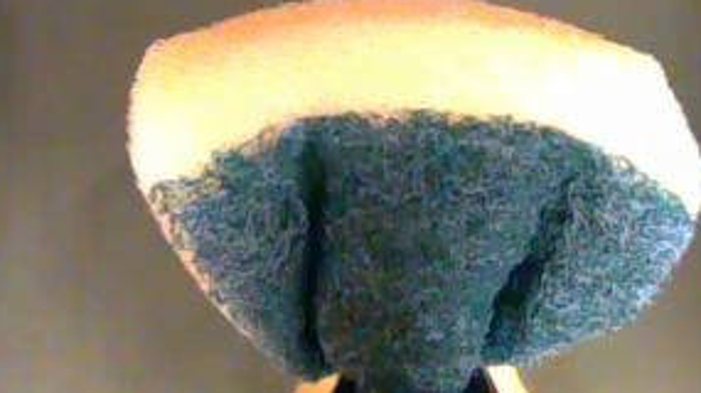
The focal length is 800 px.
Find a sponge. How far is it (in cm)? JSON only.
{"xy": [416, 163], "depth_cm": 6.6}
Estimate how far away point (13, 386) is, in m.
0.147
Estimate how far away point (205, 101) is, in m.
0.067
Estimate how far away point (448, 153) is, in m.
0.066
